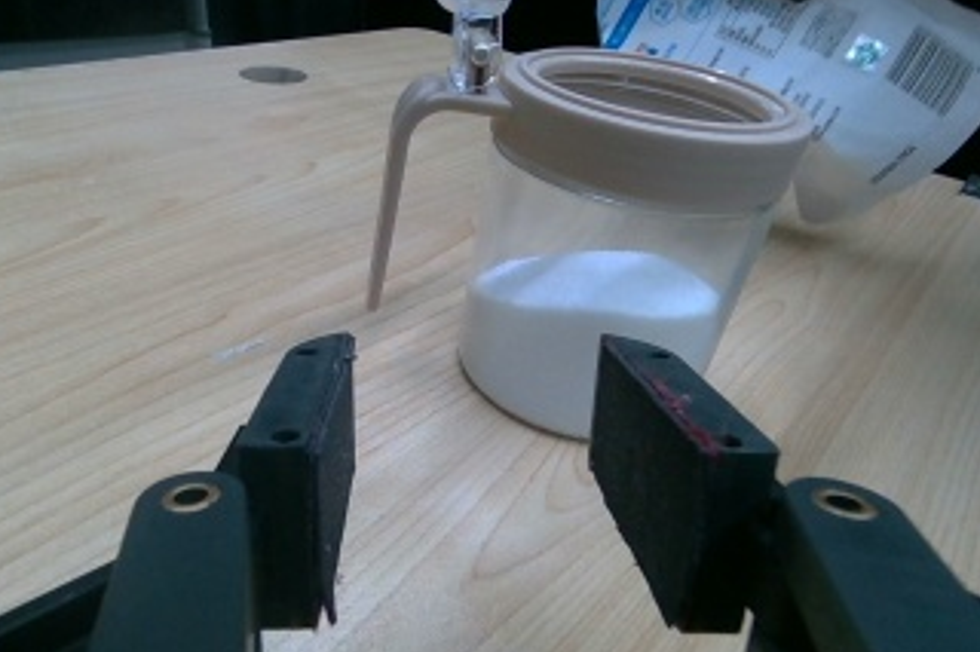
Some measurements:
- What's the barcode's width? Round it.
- 1 in
